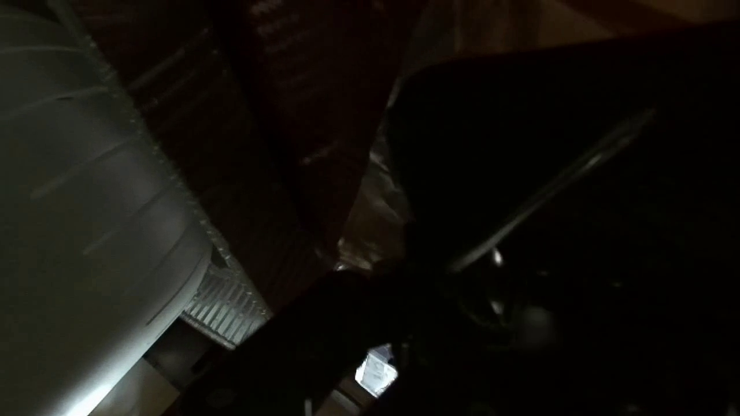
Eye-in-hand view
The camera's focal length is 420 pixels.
The surface at (144, 215) sits 0.20m from the camera.
The distance from the camera to the surface at (162, 172) minus the distance to the surface at (168, 24) comes out to 0.04m.
The distance from the surface at (145, 311) to the surface at (143, 114) is 0.11m.
In this image, the depth of the surface at (143, 114) is roughly 0.15m.
The distance from the camera to the surface at (112, 64) is 0.14m.
